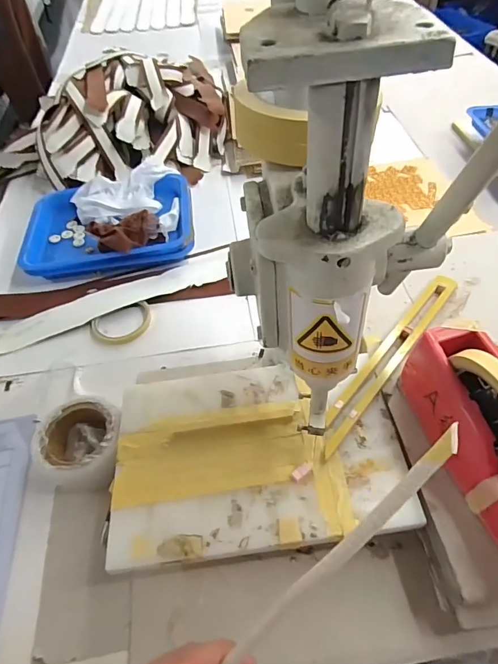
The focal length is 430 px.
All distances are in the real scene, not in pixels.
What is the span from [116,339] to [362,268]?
1.553 feet

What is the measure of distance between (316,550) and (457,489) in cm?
15.3

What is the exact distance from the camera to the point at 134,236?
692mm

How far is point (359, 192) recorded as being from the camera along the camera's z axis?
223 mm

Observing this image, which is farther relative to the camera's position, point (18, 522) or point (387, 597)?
point (18, 522)

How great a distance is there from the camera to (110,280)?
2.328 ft

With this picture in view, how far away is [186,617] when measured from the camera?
1.355 feet

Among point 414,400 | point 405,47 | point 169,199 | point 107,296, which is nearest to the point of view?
point 405,47

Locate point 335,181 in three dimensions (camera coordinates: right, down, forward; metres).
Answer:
(0.044, -0.076, 0.213)

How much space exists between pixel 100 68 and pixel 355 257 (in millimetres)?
1018

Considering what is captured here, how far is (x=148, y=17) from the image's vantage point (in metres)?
1.55

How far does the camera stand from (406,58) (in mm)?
172

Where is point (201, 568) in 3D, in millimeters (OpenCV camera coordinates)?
(-47, 238, 429)

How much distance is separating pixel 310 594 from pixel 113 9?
6.450 feet

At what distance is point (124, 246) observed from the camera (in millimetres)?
688

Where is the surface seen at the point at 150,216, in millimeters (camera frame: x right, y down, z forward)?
(-159, -187, 696)

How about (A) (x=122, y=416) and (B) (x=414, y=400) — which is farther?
(A) (x=122, y=416)

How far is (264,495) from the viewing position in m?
0.42

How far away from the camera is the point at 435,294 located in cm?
55.7

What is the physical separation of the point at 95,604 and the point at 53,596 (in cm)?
4.4

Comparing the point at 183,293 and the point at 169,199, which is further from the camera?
the point at 169,199

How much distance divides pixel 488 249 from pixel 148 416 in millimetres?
529

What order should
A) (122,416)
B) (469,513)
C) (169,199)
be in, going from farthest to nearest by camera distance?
(169,199), (122,416), (469,513)
